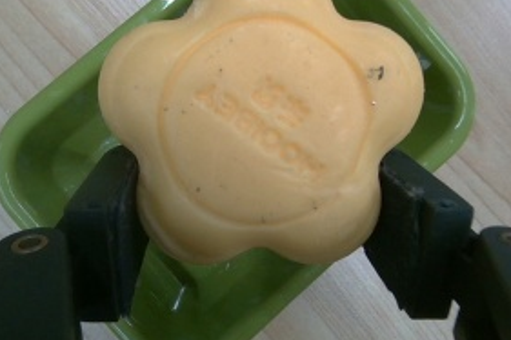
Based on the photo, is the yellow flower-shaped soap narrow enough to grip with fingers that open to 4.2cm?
nope

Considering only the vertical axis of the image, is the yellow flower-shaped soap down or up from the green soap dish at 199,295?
up

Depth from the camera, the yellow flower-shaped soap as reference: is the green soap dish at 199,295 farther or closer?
farther

